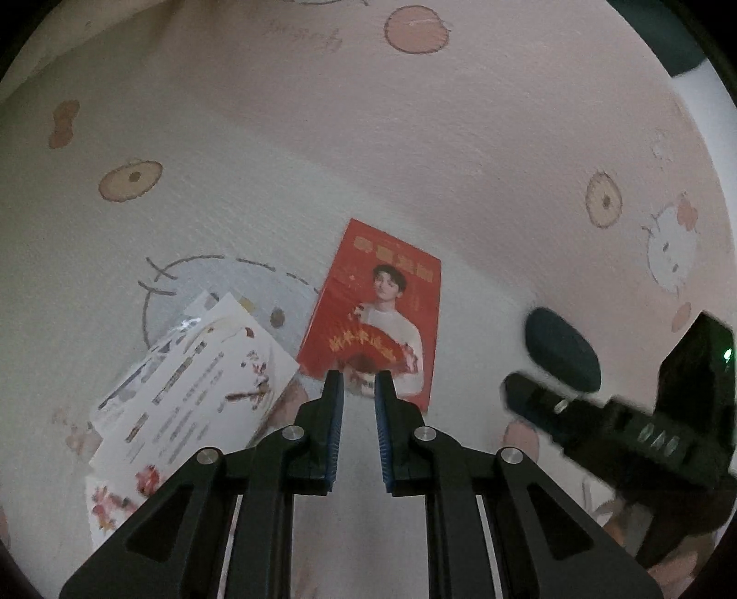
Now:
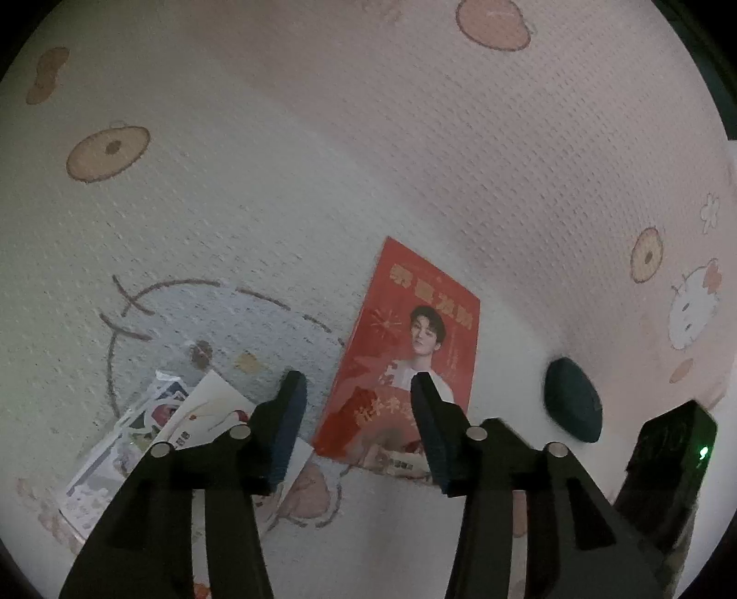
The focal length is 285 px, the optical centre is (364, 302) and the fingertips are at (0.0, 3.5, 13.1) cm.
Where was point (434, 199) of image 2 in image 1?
[382, 183]
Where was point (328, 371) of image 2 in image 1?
[307, 309]
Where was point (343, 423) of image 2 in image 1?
[320, 349]
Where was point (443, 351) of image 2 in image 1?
[405, 297]
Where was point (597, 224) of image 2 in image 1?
[540, 179]
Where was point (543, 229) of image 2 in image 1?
[486, 192]
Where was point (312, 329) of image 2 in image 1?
[292, 282]
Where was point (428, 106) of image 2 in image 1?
[369, 111]
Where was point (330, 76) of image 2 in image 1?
[287, 102]
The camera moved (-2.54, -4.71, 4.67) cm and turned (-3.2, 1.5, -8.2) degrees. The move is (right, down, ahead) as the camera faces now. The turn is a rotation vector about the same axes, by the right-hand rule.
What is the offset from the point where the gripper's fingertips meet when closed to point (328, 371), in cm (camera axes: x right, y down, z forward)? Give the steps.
Same point in image 1: (307, 309)
Lens distortion: small
With the camera's turn undone = (307, 309) rotated by (3.2, -1.5, 8.2) degrees = (300, 284)
Parallax in y = 284 - 371 = -87 px
Pixels from centre = 284 - 302 = -18 px
Depth = (focal length × move down - pixels from centre × move ahead) / parallax = (285 × (-4.71) - (-18) × 4.67) / (-87) = (-1342.35 - (-84.06)) / (-87) = -1258.29 / (-87) = 14.5 cm
Right of the camera = (x - centre x) × depth / focal length = (328 - 364) × 14.5 / 285 = -1.8 cm
Down from the camera = (y - centre y) × depth / focal length = (371 - 302) × 14.5 / 285 = 3.5 cm
Offset = (right, down, depth) - fingertips = (-1.8, 3.5, 14.5) - (0.0, 3.5, 13.1) = (-1.8, 0.0, 1.4) cm
Would the fingertips close on that exact spot? maybe
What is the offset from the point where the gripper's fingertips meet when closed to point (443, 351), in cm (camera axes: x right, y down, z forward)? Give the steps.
Same point in image 1: (405, 297)
Lens distortion: small
With the camera's turn undone = (405, 297) rotated by (3.2, -1.5, 8.2) degrees = (399, 287)
Parallax in y = 287 - 351 = -64 px
Pixels from centre = 287 - 302 = -15 px
Depth = (focal length × move down - pixels from centre × move ahead) / parallax = (285 × (-4.71) - (-15) × 4.67) / (-64) = (-1342.35 - (-70.05)) / (-64) = -1272.3 / (-64) = 19.9 cm
Right of the camera ≈ 5.7 cm
Down from the camera ≈ 3.5 cm
Offset = (right, down, depth) - fingertips = (5.7, 3.5, 19.9) - (0.0, 3.5, 13.1) = (5.7, 0.0, 6.8) cm
Would the fingertips close on that exact spot? no
